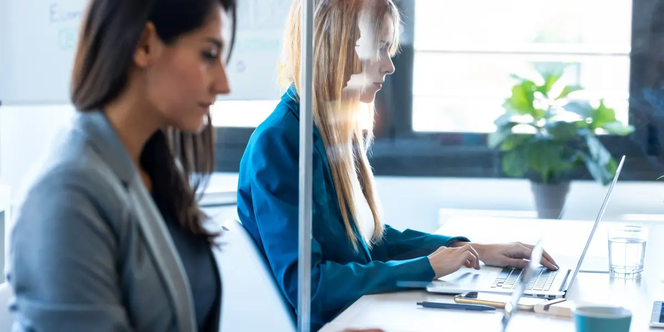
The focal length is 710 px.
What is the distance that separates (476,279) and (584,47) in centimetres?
124

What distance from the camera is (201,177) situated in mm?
857

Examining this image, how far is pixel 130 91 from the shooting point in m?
0.73

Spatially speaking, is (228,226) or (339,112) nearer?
(228,226)

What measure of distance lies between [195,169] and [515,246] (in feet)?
2.98

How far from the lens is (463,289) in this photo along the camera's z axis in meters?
1.31

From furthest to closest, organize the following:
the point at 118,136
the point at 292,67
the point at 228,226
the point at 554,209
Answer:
1. the point at 554,209
2. the point at 292,67
3. the point at 228,226
4. the point at 118,136

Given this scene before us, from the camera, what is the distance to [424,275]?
1.34 meters

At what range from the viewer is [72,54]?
77 centimetres

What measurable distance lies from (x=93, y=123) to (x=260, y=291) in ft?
1.96

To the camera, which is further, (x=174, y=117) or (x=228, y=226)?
(x=228, y=226)

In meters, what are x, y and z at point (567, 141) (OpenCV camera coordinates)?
(0.69, -0.07, 2.09)

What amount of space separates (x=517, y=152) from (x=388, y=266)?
3.46 ft

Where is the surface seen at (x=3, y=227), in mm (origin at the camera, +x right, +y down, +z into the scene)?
(-578, 108, 1253)

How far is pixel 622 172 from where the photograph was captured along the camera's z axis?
198cm

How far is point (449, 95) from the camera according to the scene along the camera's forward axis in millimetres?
2373

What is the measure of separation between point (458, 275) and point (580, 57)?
4.04 ft

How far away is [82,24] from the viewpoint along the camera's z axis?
74 cm

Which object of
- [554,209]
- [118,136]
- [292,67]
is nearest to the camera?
[118,136]

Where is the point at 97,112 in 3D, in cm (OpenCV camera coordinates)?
(-24, -5, 73)

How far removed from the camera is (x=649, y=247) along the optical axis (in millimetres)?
1736

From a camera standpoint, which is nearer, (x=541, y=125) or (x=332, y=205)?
(x=332, y=205)

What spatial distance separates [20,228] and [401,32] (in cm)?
138
